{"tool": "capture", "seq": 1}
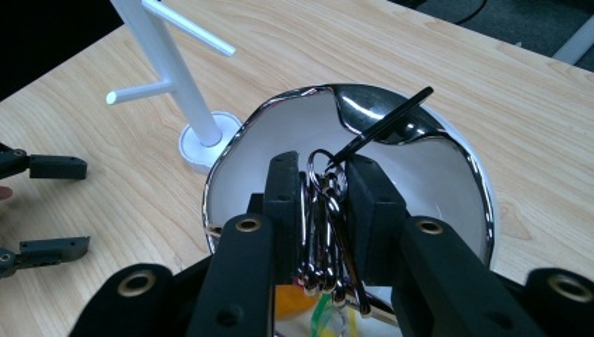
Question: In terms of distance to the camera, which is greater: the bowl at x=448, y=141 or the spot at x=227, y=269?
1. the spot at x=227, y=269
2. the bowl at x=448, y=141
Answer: 2.

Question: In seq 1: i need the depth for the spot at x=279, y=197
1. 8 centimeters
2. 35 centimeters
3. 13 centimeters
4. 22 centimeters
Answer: 1.

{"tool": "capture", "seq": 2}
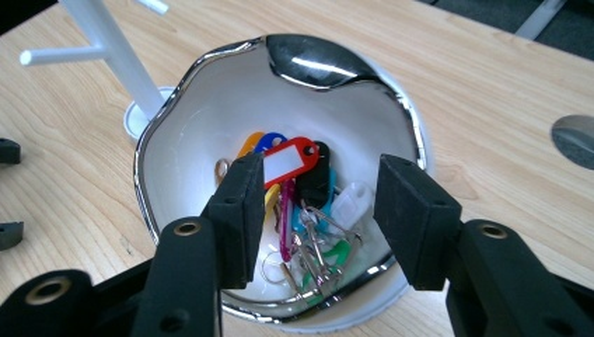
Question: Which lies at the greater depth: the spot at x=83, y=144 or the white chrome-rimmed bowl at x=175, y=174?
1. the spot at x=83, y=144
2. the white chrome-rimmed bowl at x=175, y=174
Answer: 1.

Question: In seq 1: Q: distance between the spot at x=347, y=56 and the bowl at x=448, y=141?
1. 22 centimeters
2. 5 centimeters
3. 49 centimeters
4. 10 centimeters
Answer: 1.

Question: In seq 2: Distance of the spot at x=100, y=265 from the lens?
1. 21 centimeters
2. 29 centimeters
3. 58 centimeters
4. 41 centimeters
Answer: 1.

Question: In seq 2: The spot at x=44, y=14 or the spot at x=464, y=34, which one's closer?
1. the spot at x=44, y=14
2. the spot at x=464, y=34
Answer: 2.

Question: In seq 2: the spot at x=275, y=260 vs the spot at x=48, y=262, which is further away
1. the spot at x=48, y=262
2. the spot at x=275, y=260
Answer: 1.

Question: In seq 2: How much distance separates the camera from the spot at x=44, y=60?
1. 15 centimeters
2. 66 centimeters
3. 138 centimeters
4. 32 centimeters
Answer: 1.

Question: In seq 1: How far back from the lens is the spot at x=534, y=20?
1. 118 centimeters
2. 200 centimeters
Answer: 1.

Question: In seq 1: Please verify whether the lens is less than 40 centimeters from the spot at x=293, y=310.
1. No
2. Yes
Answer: 2.

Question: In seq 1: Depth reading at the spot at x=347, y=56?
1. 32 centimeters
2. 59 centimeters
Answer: 1.

